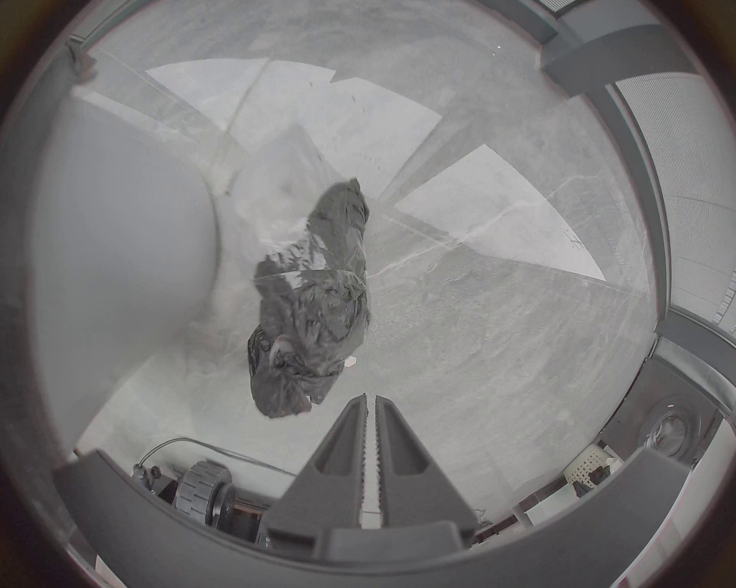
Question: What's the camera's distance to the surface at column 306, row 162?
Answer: about 13 cm

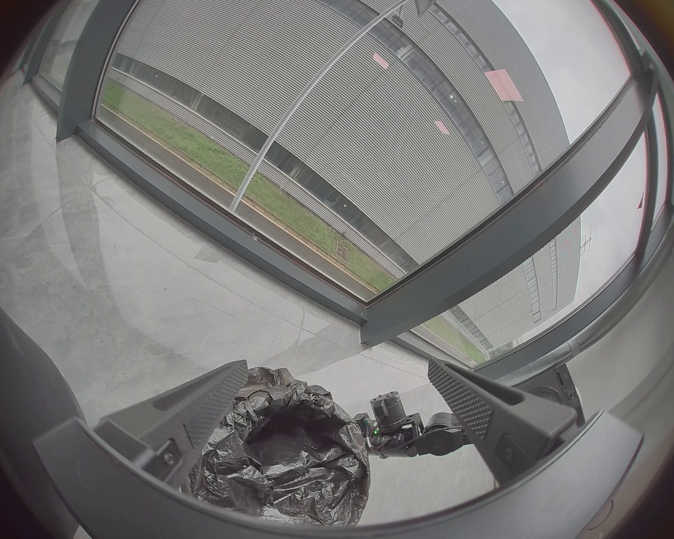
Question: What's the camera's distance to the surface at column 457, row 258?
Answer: about 56 cm

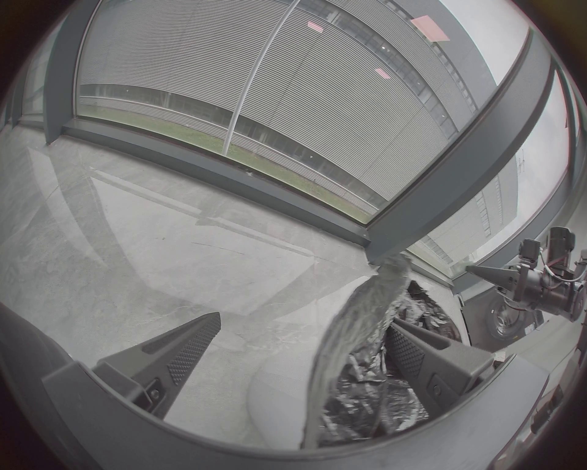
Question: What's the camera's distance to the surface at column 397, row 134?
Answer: about 37 cm

